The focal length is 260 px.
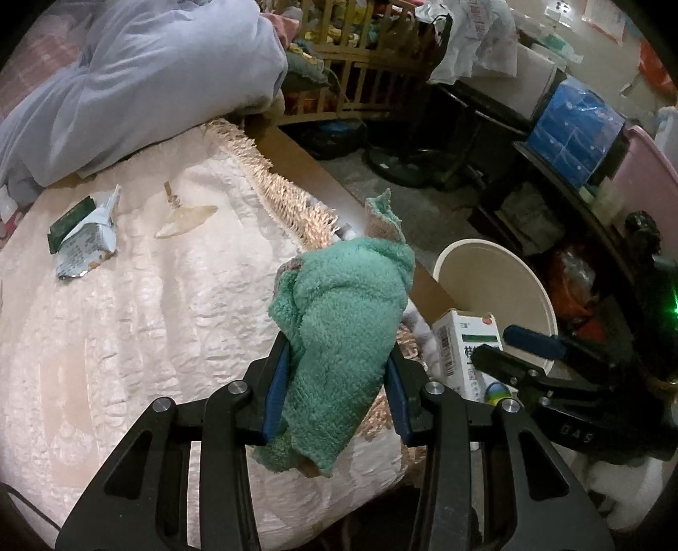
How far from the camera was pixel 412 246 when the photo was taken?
891 mm

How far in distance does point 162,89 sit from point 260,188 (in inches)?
7.44

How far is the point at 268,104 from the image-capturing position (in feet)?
1.08

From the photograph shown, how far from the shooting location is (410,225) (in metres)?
0.95

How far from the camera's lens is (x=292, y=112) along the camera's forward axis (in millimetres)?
872

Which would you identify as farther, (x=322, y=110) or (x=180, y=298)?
(x=322, y=110)

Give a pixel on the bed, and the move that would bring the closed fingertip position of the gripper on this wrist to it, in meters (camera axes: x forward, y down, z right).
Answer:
[127,339], offset (0.028, 0.017, -0.169)

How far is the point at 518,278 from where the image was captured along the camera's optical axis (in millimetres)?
407

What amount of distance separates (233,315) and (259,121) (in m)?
0.35

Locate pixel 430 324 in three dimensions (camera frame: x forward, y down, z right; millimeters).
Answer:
(204, 40, 79)

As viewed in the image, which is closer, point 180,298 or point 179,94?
point 180,298

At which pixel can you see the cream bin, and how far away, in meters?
(547, 305), 0.352 meters

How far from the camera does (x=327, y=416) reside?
0.277 ft

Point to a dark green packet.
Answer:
(70, 218)

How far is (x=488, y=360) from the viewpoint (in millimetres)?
140

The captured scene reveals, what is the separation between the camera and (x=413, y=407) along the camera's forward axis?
69 millimetres

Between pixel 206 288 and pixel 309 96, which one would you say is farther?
pixel 309 96

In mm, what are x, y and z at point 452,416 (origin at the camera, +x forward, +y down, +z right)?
(62, 40, 34)

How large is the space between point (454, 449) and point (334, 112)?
116.7cm

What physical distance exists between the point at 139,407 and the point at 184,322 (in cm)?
7.6
